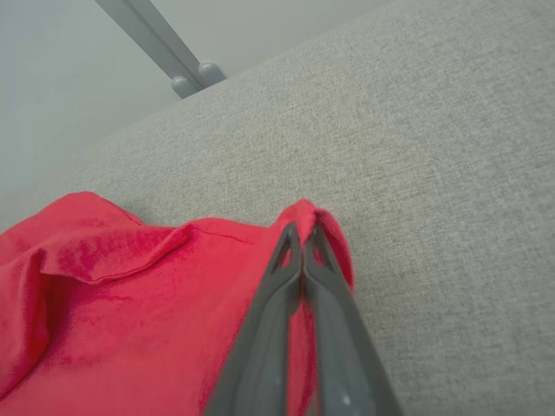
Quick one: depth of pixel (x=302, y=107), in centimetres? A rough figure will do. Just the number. 19
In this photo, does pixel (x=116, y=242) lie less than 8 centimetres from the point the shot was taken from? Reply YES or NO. NO
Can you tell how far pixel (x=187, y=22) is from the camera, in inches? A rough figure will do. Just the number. 19
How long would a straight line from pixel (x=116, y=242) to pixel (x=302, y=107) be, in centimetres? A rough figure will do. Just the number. 14
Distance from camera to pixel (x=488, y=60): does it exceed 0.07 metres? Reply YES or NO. YES
